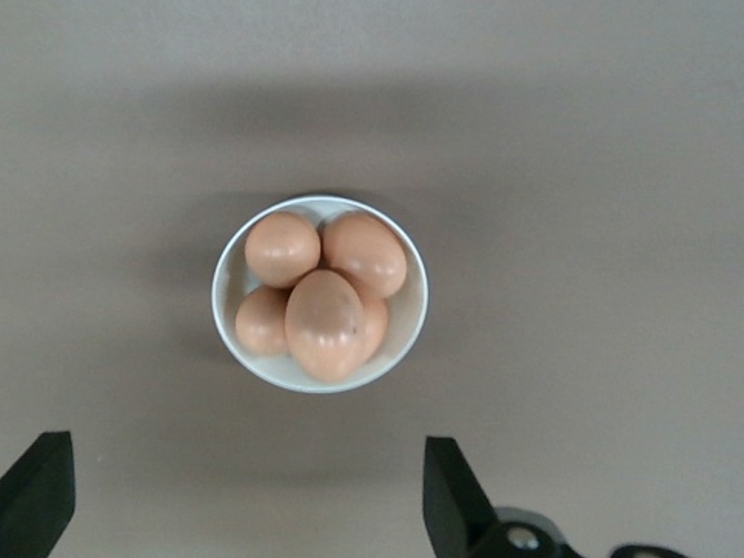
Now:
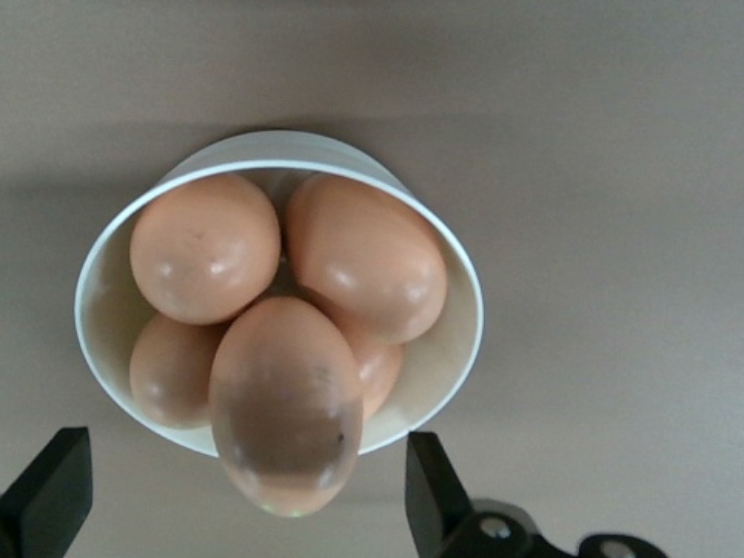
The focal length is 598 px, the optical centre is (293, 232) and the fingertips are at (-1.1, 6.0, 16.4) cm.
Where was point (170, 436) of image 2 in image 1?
[254, 369]
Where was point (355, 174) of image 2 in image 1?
[359, 205]
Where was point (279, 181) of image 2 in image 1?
[320, 220]
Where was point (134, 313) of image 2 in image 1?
[237, 297]
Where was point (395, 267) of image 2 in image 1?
[380, 256]
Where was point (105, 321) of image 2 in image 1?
[226, 298]
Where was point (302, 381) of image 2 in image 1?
[334, 302]
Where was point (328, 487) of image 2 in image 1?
[348, 345]
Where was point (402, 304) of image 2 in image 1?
[384, 275]
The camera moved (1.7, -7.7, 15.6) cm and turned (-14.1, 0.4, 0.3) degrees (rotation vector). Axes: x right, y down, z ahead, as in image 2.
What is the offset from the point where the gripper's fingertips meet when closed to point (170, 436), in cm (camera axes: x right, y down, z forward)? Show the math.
Match in image 1: (254, 369)
Lens distortion: small
Without the rotation = (254, 369) rotated by (14.1, -0.4, -0.3) degrees = (251, 220)
Disparity in y = 220 - 436 = -216 px
Pixels from centre = 220 - 232 = -12 px
Depth = (focal length · move down - pixels from centre · move ahead) / disparity = (598 · (-7.7) - (-12) · 15.6) / (-216) = (-4604.6 - (-187.2)) / (-216) = -4417.4 / (-216) = 20.5 cm
Right of the camera = (x - centre x) · depth / focal length = (170 - 293) · 20.5 / 598 = -4.2 cm
Down from the camera = (y - centre y) · depth / focal length = (436 - 232) · 20.5 / 598 = 7.0 cm
From the fingertips = (right, down, depth) - fingertips = (-4.2, 7.0, 20.5) - (-1.1, 6.0, 16.4) = (-3.1, 1.0, 4.1) cm
Between the fingers? no
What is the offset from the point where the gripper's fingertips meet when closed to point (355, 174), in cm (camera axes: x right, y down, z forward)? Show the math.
Match in image 1: (359, 205)
Lens distortion: small
Without the rotation = (359, 205) rotated by (14.1, -0.4, -0.3) degrees = (357, 52)
Disparity in y = 52 - 174 = -122 px
Pixels from centre = 52 - 232 = -180 px
Depth = (focal length · move down - pixels from centre · move ahead) / disparity = (598 · (-7.7) - (-180) · 15.6) / (-122) = (-4604.6 - (-2808)) / (-122) = -1796.6 / (-122) = 14.7 cm
Right of the camera = (x - centre x) · depth / focal length = (355 - 293) · 14.7 / 598 = 1.5 cm
Down from the camera = (y - centre y) · depth / focal length = (174 - 232) · 14.7 / 598 = -1.4 cm
From the fingertips = (right, down, depth) - fingertips = (1.5, -1.4, 14.7) - (-1.1, 6.0, 16.4) = (2.6, -7.4, -1.7) cm
Between the fingers? no
